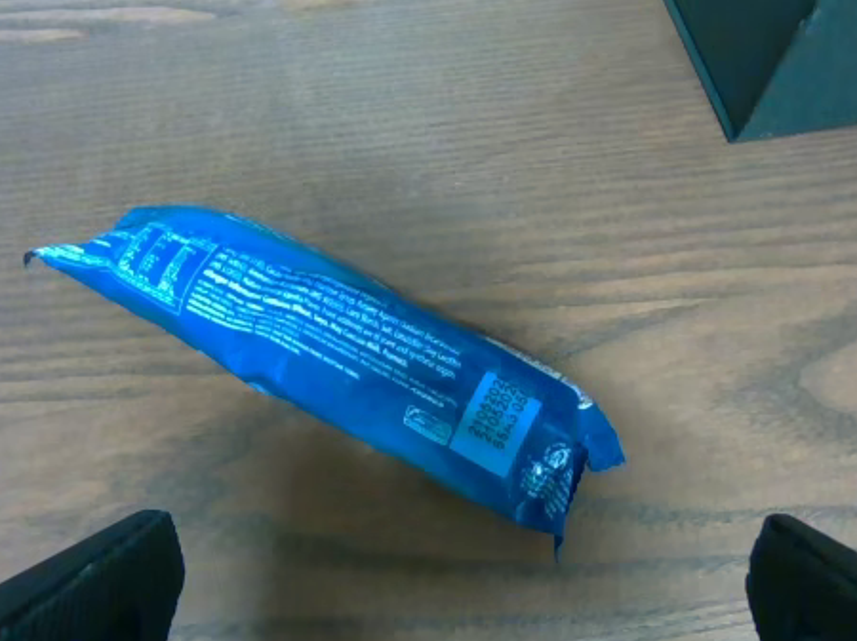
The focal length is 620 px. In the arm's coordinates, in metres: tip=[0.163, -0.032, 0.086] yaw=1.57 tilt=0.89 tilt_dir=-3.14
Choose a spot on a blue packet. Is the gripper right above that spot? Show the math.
Blue packet: at (452, 402)
Where the gripper would land: (456, 580)
Error right in the picture ≈ -0.001 m
Error up in the picture ≈ 0.043 m
Picture right, in the arm's axes = (cos(yaw), sin(yaw)) = (cos(1.57), sin(1.57)) = (0.001, 1.000)
Picture up, in the arm's axes = (-sin(yaw), cos(yaw)) = (-1.000, 0.001)
Move = error right × picture right + error up × picture up = -0.001 × (0.001, 1.000) + 0.043 × (-1.000, 0.001) = (-0.043, -0.001) m
Goal = tip + move = (0.163, -0.032) + (-0.043, -0.001) = (0.120, -0.033) m
Distance to move = √((-0.043)² + (-0.001)²) = 0.043 m
Lined up (within 0.02 m)? 0.043 ≥ 0.02, so no
